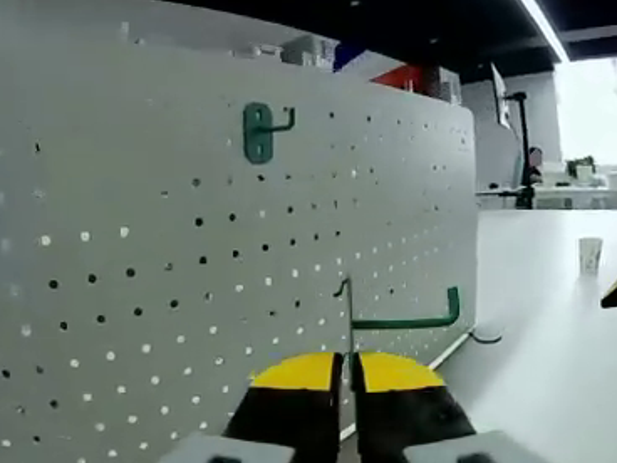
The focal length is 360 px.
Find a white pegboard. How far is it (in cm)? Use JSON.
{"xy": [79, 269], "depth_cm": 16.0}
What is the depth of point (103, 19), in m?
2.06
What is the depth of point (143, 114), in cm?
19.1
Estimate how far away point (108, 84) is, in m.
0.17
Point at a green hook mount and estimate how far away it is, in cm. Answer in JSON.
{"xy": [259, 131], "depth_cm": 25.3}
